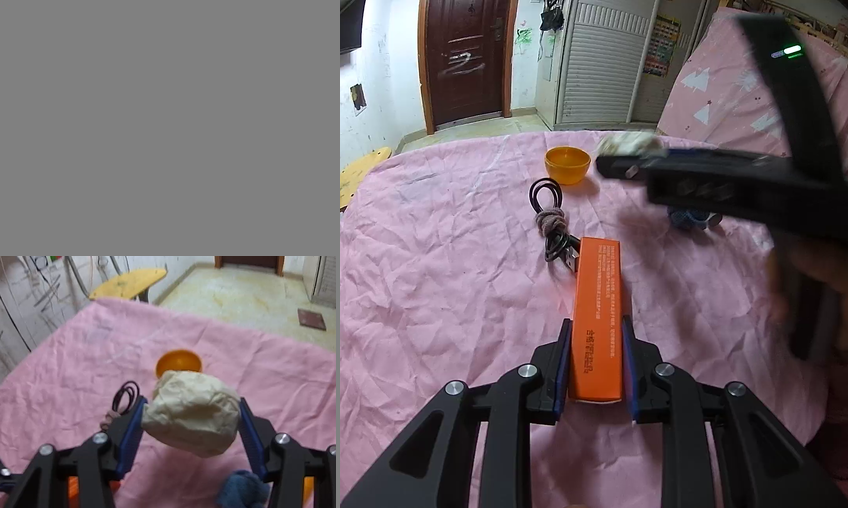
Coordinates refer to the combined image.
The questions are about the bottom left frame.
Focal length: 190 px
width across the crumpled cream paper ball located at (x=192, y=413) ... 49 mm.
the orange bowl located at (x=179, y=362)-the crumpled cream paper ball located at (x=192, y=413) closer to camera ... The crumpled cream paper ball.
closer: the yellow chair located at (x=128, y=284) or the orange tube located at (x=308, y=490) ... The orange tube.
